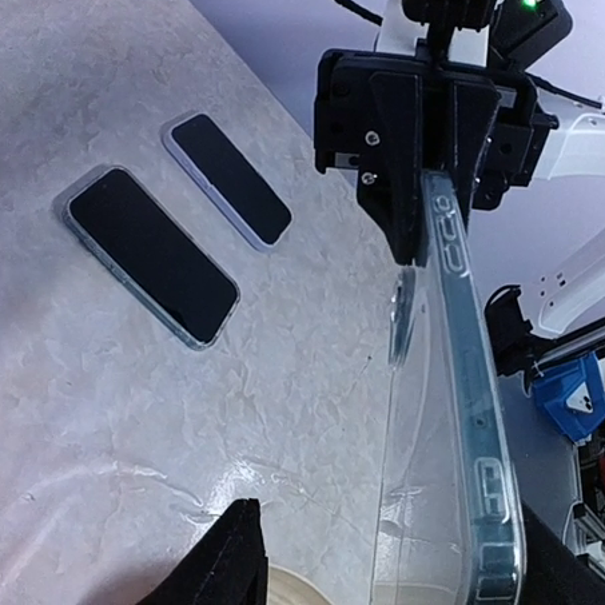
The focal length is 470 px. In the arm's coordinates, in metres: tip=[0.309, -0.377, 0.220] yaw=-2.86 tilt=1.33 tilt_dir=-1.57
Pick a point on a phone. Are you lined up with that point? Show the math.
Phone: at (233, 184)
Going straight down, the gripper lands at: (85, 554)
Gap right in the picture ≈ 0.024 m
Gap up in the picture ≈ 0.335 m
Picture right, in the arm's axes = (cos(yaw), sin(yaw)) = (cos(-2.86), sin(-2.86)) = (-0.961, -0.278)
Picture up, in the arm's axes = (-sin(yaw), cos(yaw)) = (0.278, -0.961)
Move = gap right · picture right + gap up · picture up = 0.024 · (-0.961, -0.278) + 0.335 · (0.278, -0.961) = (0.070, -0.329) m
New position = tip + move = (0.309, -0.377) + (0.070, -0.329) = (0.379, -0.706) m
Distance to move = √(0.070² + (-0.329)²) = 0.336 m
Lined up (within 0.02 m)? 0.336 ≥ 0.02, so no
